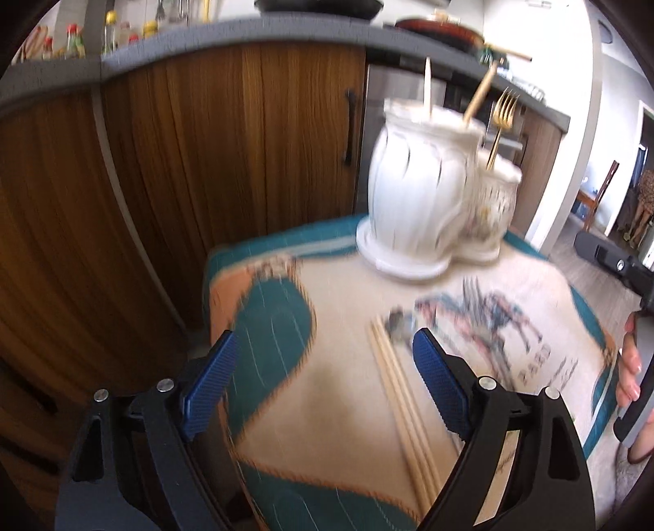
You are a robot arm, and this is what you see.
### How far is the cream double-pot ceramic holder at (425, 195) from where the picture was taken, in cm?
About 16.1 cm from the camera.

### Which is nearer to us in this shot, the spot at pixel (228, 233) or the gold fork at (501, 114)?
The closer one is the gold fork at (501, 114).

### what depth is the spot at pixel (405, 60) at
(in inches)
Maybe 16.6 in.

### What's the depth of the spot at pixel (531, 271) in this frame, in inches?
9.8 in or so.

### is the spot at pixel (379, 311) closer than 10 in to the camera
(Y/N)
Y

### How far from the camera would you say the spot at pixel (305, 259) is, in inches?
9.6 in from the camera.

